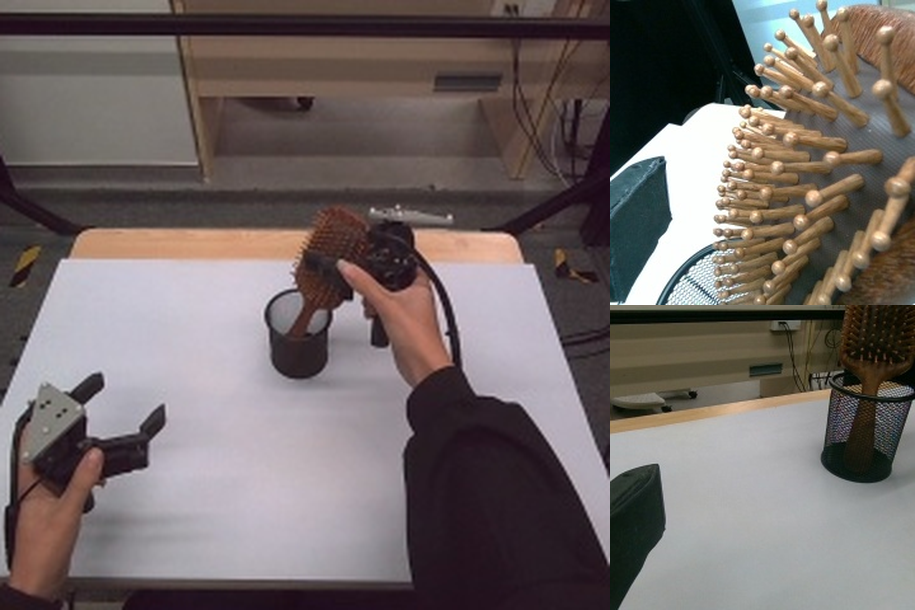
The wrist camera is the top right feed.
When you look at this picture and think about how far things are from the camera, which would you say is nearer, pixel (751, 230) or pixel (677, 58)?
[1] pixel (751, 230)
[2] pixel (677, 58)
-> 1
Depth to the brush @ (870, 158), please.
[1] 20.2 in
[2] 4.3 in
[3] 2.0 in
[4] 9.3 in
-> 3
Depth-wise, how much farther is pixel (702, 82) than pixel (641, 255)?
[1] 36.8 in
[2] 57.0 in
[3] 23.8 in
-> 2
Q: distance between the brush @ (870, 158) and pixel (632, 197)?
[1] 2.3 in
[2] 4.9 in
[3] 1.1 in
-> 1
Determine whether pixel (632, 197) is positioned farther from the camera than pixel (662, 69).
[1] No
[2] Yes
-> 1
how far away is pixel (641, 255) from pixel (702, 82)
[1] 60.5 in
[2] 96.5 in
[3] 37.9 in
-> 1
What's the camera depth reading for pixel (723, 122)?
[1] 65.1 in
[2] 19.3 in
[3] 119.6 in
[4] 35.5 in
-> 2
